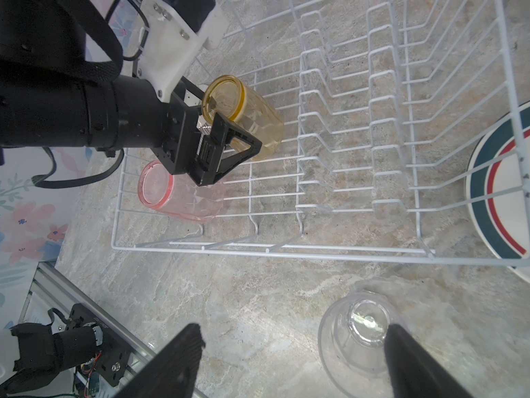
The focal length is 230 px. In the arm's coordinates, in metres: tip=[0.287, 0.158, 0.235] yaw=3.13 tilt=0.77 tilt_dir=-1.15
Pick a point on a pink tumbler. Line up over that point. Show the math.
Pink tumbler: pixel (170, 194)
Spot straight below the gripper: (355, 283)
Gap right in the picture: about -0.211 m
Gap up in the picture: about 0.106 m
Picture right, in the arm's axes = (cos(yaw), sin(yaw)) = (cos(3.13), sin(3.13)) = (-1.000, 0.012)
Picture up, in the arm's axes = (-sin(yaw), cos(yaw)) = (-0.012, -1.000)
Move = gap right * picture right + gap up * picture up = -0.211 * (-1.000, 0.012) + 0.106 * (-0.012, -1.000) = (0.210, -0.109) m
Target = tip + move = (0.287, 0.158) + (0.210, -0.109) = (0.497, 0.049) m
Distance to move = sqrt(0.210^2 + (-0.109)^2) = 0.237 m
Lined up before moving (within 0.02 m)? 0.237 >= 0.02, so no
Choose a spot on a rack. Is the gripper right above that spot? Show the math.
Rack: pixel (386, 80)
Spot straight below the gripper: (355, 283)
Gap right in the picture: about 0.060 m
Gap up in the picture: about 0.258 m
Picture right, in the arm's axes = (cos(yaw), sin(yaw)) = (cos(3.13), sin(3.13)) = (-1.000, 0.012)
Picture up, in the arm's axes = (-sin(yaw), cos(yaw)) = (-0.012, -1.000)
Move = gap right * picture right + gap up * picture up = 0.060 * (-1.000, 0.012) + 0.258 * (-0.012, -1.000) = (-0.063, -0.257) m
Target = tip + move = (0.287, 0.158) + (-0.063, -0.257) = (0.224, -0.099) m
Distance to move = sqrt((-0.063)^2 + (-0.257)^2) = 0.265 m
Lined up (within 0.02 m)? 0.265 >= 0.02, so no
